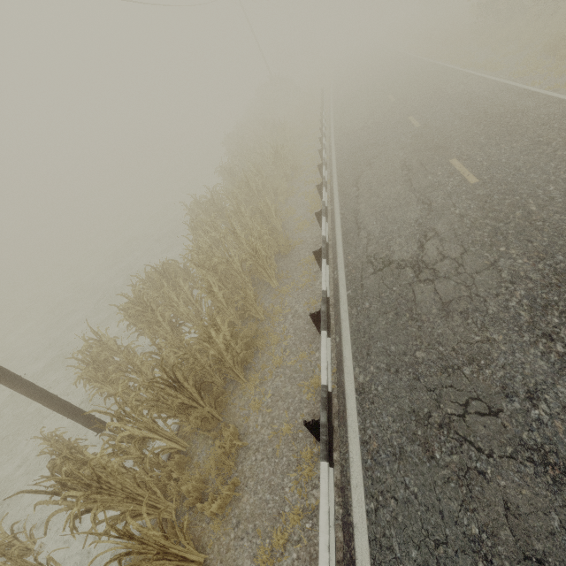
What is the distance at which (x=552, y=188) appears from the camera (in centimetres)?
596

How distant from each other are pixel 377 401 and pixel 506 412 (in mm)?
1598

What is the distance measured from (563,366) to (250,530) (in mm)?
4754

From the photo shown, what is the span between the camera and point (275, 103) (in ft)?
109

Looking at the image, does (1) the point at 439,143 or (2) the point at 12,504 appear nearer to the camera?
(2) the point at 12,504

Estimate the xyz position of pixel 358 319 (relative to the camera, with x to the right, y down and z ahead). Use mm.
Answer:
(1532, 744, 5734)

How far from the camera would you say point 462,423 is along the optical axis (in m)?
3.68

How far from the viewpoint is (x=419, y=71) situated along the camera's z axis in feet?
61.4

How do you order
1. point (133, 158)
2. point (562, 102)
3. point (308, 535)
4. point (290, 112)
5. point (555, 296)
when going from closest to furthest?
point (308, 535) → point (555, 296) → point (562, 102) → point (290, 112) → point (133, 158)

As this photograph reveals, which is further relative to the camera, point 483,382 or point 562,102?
point 562,102

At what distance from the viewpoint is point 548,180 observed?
618cm

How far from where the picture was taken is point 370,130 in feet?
45.6

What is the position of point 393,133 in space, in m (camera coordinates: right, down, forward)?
(4.81, -6.49, 12.26)

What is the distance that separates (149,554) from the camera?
335 cm

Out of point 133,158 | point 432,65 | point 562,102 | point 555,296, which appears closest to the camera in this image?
point 555,296

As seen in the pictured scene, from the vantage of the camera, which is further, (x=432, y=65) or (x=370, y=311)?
(x=432, y=65)

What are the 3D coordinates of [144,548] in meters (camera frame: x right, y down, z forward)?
(-1.69, 3.24, 3.45)

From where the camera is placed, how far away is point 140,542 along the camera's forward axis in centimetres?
329

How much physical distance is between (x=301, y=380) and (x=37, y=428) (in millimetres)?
8966

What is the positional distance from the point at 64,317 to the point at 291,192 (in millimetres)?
13581
